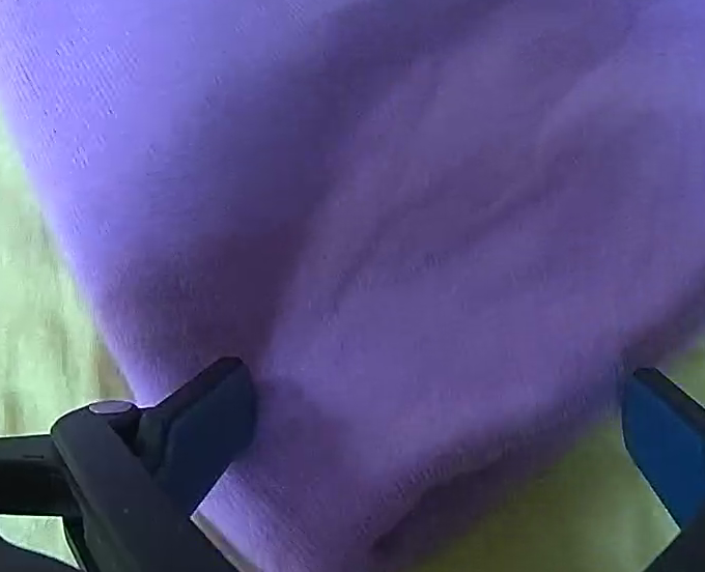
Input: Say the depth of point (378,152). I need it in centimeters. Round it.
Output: About 17 cm
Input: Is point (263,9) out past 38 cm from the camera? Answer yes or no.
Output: No
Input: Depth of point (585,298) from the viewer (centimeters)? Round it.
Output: About 16 cm
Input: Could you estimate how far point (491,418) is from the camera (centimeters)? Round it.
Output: About 15 cm
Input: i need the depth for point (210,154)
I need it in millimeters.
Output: About 162 mm
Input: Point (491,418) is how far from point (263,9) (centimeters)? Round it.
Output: About 11 cm
